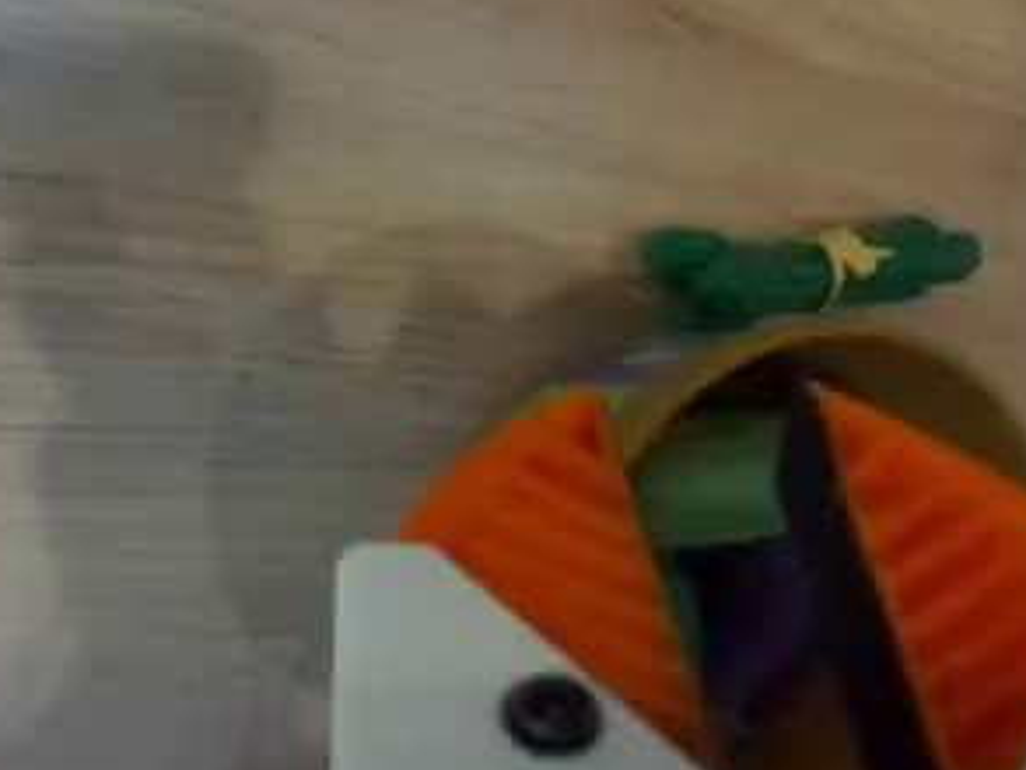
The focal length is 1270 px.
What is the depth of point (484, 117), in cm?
34.1
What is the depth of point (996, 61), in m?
0.399
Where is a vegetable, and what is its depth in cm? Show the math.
Pixel: (803, 260)
Opposite edges: (651, 285), (976, 266)
Size in the image = √((976 - 651)² + (285 - 266)²) = 326 px
True size ≈ 9.6 cm
Distance from the camera = focal length · true size / size in the image = 1270 · 9.6 / 326 = 37.4 cm
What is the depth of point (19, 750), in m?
0.315
